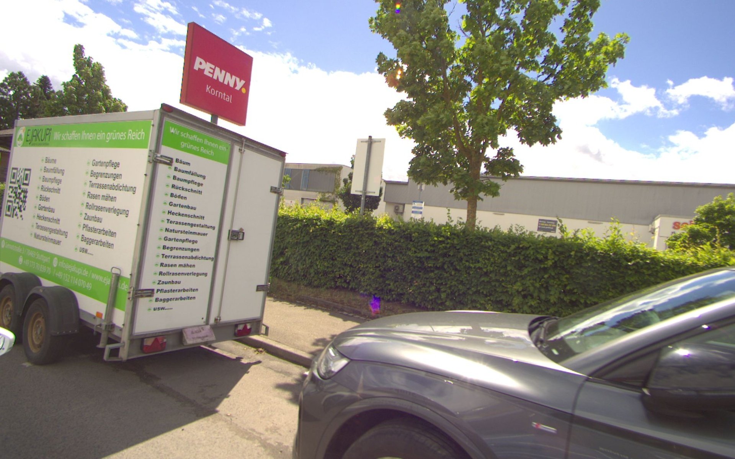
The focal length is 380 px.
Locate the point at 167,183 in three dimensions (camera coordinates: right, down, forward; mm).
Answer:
(-1718, -465, 3215)

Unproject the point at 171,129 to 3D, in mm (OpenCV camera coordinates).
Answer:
(-1665, -893, 3177)

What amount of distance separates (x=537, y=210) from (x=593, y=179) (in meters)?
5.60

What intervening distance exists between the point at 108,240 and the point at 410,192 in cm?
4331

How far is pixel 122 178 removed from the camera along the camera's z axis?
324 cm

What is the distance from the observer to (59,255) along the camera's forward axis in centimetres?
371

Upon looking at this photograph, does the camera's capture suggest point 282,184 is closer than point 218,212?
No

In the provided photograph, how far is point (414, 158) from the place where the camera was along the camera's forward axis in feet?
26.9

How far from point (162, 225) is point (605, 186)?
4027 cm

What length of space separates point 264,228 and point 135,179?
1.37 metres

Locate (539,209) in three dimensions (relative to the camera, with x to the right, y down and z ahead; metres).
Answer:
(17.25, -2.93, 38.16)

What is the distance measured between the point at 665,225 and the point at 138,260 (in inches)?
1394

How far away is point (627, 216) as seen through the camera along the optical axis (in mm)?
34330

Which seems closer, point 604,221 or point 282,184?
point 282,184

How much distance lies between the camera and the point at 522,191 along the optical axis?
3911 cm

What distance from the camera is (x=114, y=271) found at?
3196 millimetres

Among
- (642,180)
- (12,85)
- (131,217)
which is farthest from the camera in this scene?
(12,85)

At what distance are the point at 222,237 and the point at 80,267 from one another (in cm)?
128

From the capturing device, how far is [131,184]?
3181mm

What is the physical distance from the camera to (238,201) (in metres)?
3.87

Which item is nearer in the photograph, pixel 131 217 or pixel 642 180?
pixel 131 217

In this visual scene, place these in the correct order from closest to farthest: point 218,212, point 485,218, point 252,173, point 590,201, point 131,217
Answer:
point 131,217
point 218,212
point 252,173
point 590,201
point 485,218

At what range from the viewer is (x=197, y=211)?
11.4ft
